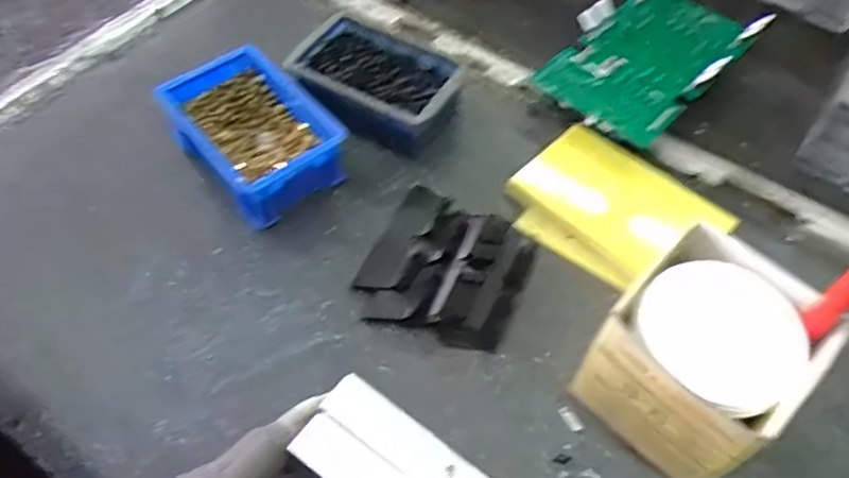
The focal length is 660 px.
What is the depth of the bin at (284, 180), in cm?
55.3
